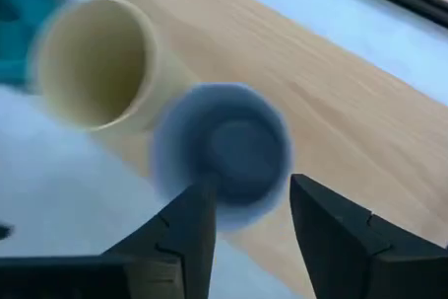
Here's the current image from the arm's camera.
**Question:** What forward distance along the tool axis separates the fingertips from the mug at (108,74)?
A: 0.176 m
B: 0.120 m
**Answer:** B

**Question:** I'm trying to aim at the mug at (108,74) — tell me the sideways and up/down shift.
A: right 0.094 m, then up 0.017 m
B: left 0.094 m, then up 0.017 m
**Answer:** B

